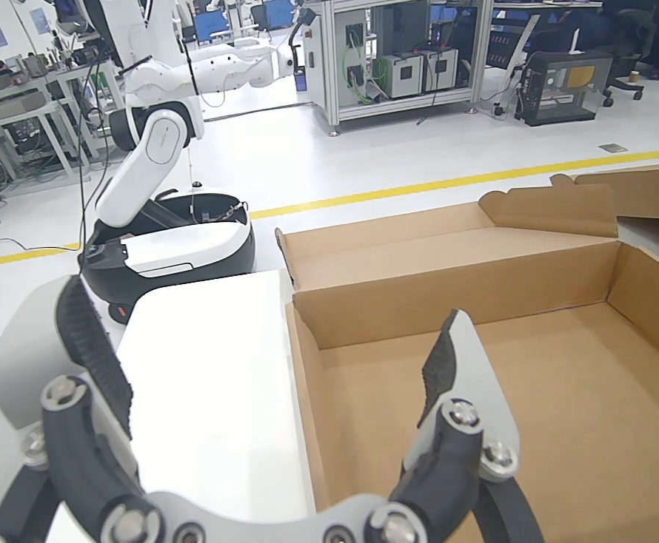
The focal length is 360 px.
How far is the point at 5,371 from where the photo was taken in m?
0.072

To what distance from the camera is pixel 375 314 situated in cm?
35.0

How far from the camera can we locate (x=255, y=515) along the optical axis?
0.796 feet

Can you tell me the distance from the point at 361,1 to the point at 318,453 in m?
3.073

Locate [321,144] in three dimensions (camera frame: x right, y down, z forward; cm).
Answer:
(-6.3, -97.2, 280.9)

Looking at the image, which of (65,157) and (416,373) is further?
(65,157)

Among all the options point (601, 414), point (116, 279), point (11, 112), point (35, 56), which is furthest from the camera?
point (35, 56)

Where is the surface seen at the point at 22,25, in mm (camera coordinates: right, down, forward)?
(-3465, -2877, 3474)

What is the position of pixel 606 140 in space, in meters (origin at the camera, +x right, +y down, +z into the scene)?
(1.739, -0.821, 2.498)

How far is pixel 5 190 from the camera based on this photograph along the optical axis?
9.169 ft

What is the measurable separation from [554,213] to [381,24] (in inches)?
123.55

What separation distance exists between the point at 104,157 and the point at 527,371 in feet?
12.333

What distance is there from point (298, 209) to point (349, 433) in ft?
6.094

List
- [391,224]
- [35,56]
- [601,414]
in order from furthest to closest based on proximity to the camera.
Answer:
[35,56]
[391,224]
[601,414]

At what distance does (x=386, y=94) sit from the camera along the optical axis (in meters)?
2.991

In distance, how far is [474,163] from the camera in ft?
7.664

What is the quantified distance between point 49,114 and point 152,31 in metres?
2.785

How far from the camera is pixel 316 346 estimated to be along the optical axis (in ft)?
1.139

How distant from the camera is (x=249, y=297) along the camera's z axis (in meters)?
0.431

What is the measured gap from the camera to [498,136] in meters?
2.650

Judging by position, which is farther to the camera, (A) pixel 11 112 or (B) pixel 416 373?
(A) pixel 11 112

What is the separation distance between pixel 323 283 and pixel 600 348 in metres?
0.250

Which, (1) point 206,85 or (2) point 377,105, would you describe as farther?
(2) point 377,105
